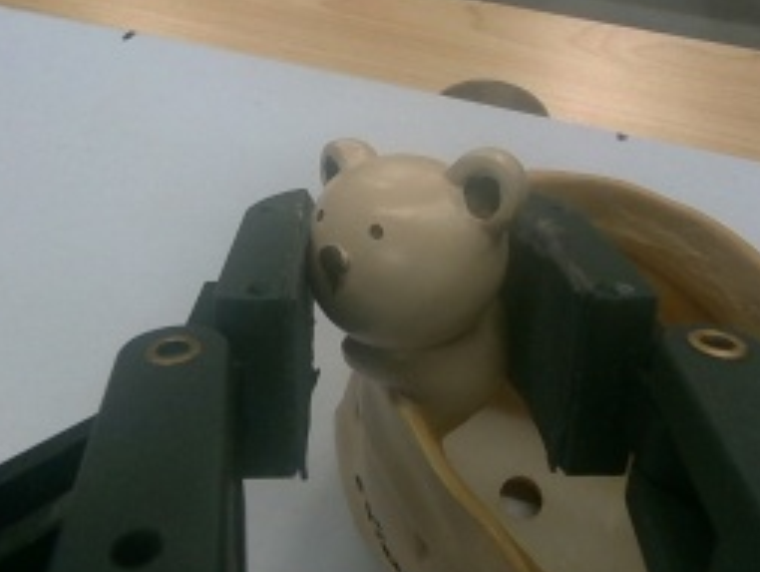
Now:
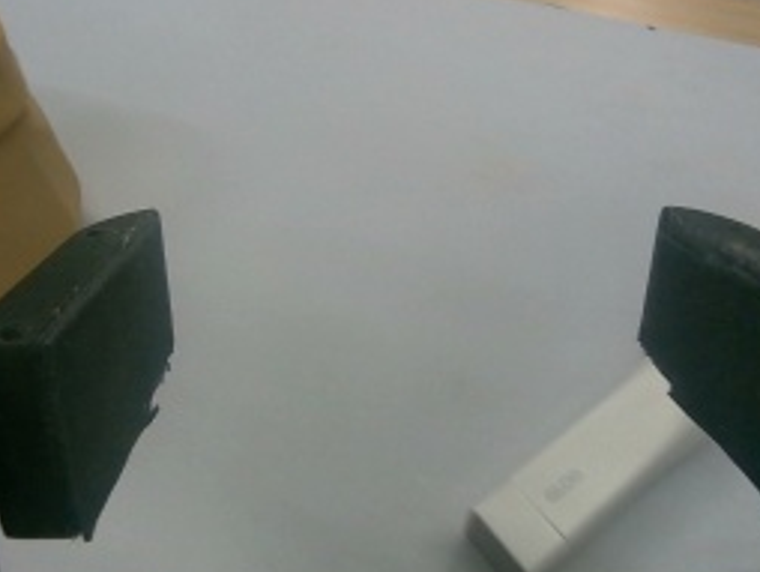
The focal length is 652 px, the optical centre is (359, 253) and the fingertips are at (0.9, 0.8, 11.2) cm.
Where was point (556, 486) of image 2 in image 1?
out of view
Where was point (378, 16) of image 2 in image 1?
[244, 138]
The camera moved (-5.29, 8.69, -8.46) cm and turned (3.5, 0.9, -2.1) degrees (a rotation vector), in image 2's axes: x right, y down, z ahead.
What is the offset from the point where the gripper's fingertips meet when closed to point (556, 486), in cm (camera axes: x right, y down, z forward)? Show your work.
Match in image 1: out of view, so can't triangulate
Depth: about 14.7 cm
Right of the camera = (x - centre x) * depth / focal length = (556 - 359) * 14.7 / 652 = 4.4 cm
Down from the camera = (y - centre y) * depth / focal length = (486 - 253) * 14.7 / 652 = 5.3 cm
Offset = (right, down, depth) - fingertips = (4.4, 5.3, 14.7) - (0.9, 0.8, 11.2) = (3.5, 4.5, 3.5) cm
If I closed now, would that point be between the fingertips? no
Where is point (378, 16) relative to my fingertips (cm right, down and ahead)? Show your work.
Match in image 1: (244, 138)
Lens distortion: small
With the camera's turn undone = (244, 138) rotated by (-3.5, -0.9, 2.1) degrees = (238, 174)
Disparity in y = 174 - 16 = 158 px
Pixels from centre = 174 - 253 = -79 px
Depth = (focal length * move down - pixels from centre * move ahead) / disparity = (652 * 8.69 - (-79) * (-8.46)) / 158 = (5665.88 - 668.34) / 158 = 4997.54 / 158 = 31.6 cm
Right of the camera = (x - centre x) * depth / focal length = (378 - 359) * 31.6 / 652 = 0.9 cm
Down from the camera = (y - centre y) * depth / focal length = (16 - 253) * 31.6 / 652 = -11.5 cm
Offset = (right, down, depth) - fingertips = (0.9, -11.5, 31.6) - (0.9, 0.8, 11.2) = (0.0, -12.3, 20.4) cm
If I closed now, would that point be between the fingertips? no
